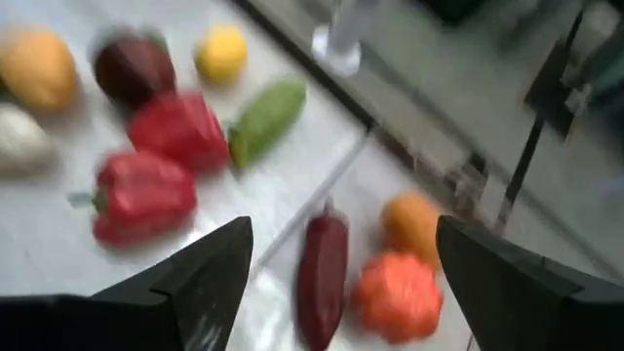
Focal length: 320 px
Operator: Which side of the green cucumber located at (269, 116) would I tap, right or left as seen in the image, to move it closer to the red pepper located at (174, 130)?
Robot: right
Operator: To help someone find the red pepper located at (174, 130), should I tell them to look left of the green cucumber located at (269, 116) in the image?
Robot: yes
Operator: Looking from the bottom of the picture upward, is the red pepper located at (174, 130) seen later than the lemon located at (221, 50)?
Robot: no
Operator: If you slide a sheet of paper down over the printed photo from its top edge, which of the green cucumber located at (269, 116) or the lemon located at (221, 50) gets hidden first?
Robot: the lemon
